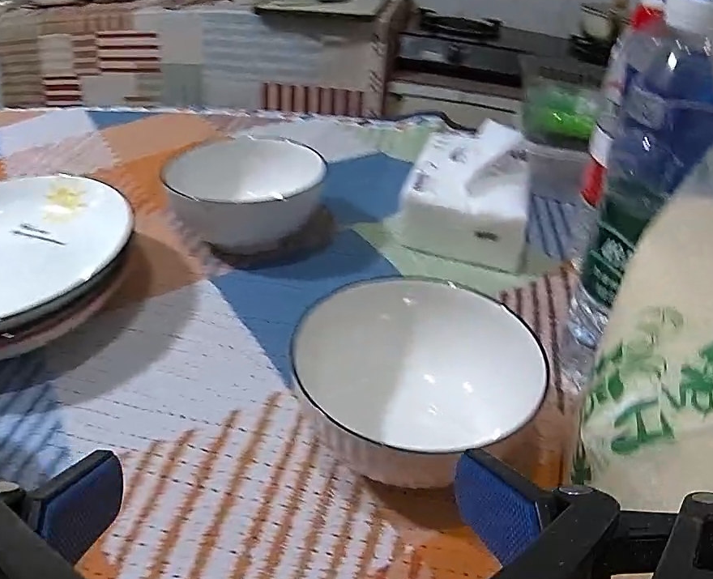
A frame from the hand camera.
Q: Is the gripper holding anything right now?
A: No, it appears to be empty
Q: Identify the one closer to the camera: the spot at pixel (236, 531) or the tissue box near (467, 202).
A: The spot at pixel (236, 531).
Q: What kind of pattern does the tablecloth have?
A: Multicolored patchwork with stripes
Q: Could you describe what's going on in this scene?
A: A table covered with a colorful cloth holds two white bowls with dark rims, some stacked plates, and a white pack of tissues. Plastic bottles and a pale bag with green writing stand on the right, and a kitchen stove is visible in the background. The two blue-padded gripper fingers are at the bottom of the view.
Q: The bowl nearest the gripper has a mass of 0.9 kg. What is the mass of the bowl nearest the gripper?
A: The bowl nearest the gripper has a mass of 0.9 kg.
